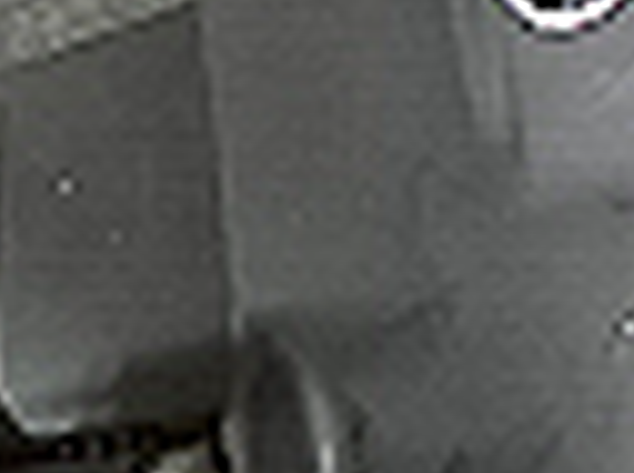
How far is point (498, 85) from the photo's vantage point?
42.6 centimetres

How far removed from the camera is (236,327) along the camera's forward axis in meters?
0.443

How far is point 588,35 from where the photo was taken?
0.418 m

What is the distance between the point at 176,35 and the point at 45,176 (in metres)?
0.117

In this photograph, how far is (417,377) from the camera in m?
0.412

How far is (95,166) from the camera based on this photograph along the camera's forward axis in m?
0.522

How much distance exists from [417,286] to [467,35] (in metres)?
0.119

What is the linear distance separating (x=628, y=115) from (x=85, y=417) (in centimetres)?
31.2

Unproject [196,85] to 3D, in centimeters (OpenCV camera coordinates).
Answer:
(-7.1, -8.8, 51.6)

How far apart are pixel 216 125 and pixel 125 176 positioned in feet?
0.268

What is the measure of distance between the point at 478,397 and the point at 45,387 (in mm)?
246

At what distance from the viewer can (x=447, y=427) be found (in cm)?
40.5

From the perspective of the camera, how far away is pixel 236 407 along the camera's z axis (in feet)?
1.379

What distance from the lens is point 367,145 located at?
43.8 centimetres

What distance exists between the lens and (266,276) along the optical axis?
0.441 m

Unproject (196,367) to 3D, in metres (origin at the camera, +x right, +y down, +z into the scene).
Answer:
(-0.065, 0.071, 0.468)

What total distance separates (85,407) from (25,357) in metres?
0.053

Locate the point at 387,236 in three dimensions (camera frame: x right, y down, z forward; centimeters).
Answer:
(3.2, 0.1, 42.8)
